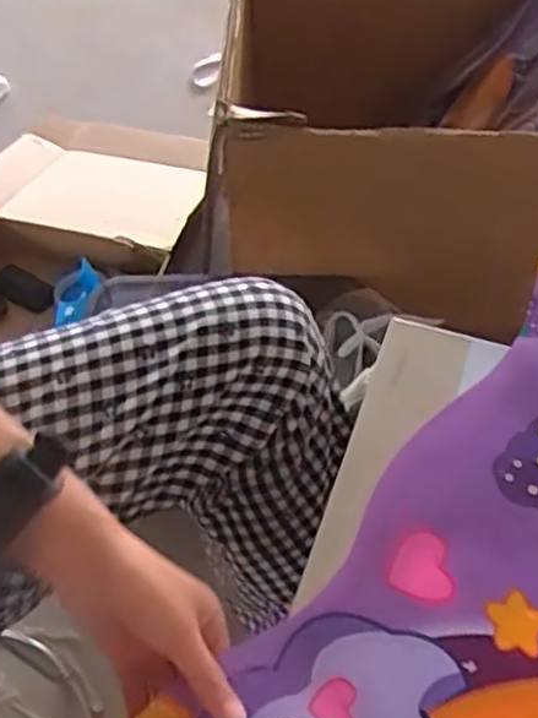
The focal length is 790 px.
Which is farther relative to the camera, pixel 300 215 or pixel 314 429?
pixel 300 215

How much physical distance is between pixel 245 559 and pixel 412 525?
18.3 cm

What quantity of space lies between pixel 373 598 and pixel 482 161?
53.1cm

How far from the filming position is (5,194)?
1.273 metres

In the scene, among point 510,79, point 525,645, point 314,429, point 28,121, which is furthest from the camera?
point 28,121

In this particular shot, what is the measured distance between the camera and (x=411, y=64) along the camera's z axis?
44.52 inches

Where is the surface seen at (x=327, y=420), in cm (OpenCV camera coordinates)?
(4.7, 4.9, 63.6)

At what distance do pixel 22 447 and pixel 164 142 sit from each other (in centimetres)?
105.4

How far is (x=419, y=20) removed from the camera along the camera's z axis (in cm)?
109.5

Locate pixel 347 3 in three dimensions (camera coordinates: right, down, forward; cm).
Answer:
(11.1, -50.5, 109.6)

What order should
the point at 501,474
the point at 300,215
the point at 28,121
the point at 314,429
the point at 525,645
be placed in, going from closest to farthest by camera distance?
the point at 525,645
the point at 501,474
the point at 314,429
the point at 300,215
the point at 28,121

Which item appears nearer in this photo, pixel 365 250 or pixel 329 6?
pixel 365 250

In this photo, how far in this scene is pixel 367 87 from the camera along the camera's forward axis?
1153 mm

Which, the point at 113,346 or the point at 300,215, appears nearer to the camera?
the point at 113,346

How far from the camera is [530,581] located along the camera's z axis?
50.1 centimetres

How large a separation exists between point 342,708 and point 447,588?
98mm

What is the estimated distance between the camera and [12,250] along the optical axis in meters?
1.233

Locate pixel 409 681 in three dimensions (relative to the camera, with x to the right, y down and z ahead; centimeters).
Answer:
(8.3, 19.0, 47.4)

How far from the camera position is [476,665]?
47.7cm

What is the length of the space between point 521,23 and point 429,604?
0.855m

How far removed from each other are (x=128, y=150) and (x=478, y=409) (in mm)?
1010

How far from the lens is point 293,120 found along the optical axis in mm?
830

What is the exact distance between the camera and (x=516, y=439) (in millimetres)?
556
